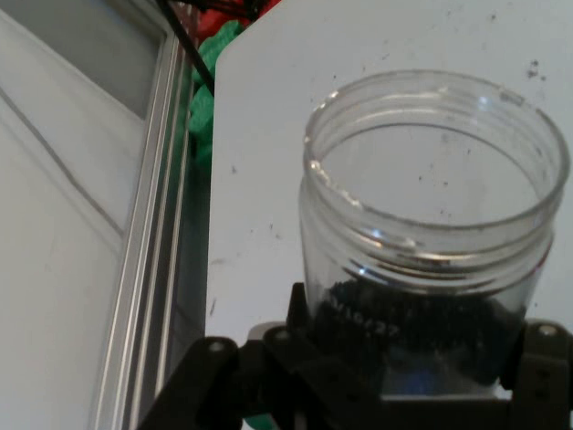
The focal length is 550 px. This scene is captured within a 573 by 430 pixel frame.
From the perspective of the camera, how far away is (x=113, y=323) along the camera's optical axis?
2.228 ft

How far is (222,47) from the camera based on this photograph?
100.0 cm

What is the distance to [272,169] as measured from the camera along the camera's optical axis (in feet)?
1.981

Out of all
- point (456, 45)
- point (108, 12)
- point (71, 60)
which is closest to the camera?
point (456, 45)

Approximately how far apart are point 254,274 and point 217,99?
1.112 feet

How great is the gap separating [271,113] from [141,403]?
1.180ft

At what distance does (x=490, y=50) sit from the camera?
1.576ft

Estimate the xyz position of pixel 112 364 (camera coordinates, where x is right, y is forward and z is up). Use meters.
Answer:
(-0.198, 0.634, -0.171)

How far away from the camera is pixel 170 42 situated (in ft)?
3.574

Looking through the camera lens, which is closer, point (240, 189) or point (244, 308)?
point (244, 308)

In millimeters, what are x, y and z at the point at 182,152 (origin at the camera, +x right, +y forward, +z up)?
(-168, 897, 103)

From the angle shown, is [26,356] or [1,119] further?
[1,119]

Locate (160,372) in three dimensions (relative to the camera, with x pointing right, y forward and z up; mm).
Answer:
(-146, 643, -182)

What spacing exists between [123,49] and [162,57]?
7.3cm

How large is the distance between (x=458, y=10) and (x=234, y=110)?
12.24 inches

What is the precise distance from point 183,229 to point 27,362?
0.276 metres

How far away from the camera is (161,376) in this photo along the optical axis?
64.1 cm

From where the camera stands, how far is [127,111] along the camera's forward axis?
3.143 feet

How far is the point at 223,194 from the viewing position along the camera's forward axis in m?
0.642

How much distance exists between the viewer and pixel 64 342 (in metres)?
0.653

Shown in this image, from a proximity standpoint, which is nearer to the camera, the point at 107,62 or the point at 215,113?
the point at 215,113

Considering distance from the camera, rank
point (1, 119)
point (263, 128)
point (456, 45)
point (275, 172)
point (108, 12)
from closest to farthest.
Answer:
point (456, 45), point (275, 172), point (263, 128), point (1, 119), point (108, 12)

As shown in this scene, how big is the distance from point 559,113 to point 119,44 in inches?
33.27
